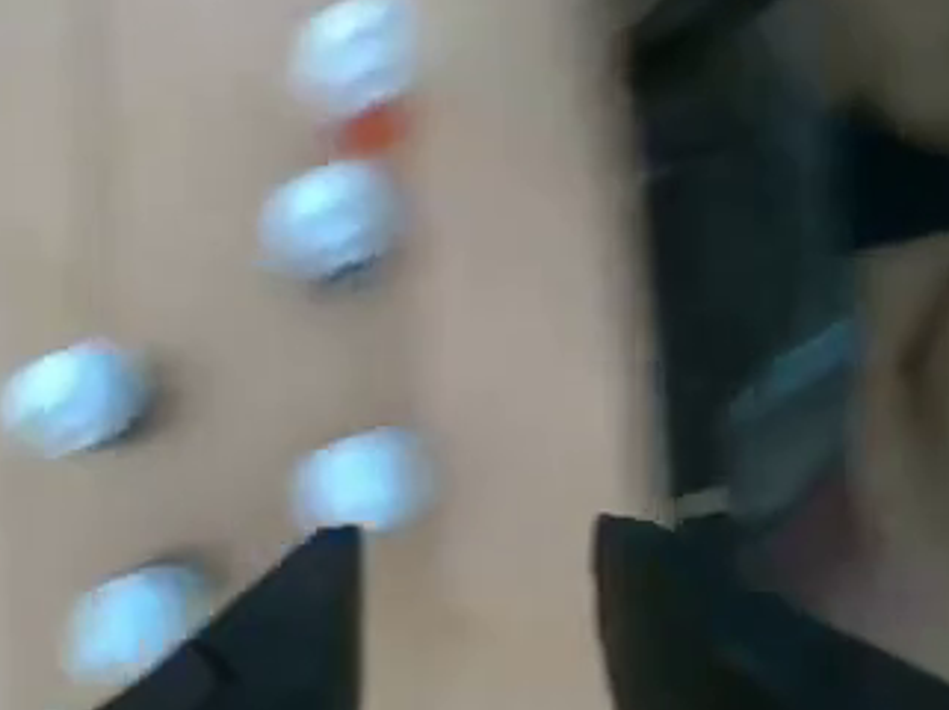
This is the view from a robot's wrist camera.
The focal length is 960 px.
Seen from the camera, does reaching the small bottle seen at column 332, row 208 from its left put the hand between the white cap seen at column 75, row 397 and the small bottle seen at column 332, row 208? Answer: yes
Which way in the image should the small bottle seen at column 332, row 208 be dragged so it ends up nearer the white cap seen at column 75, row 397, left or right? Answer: left
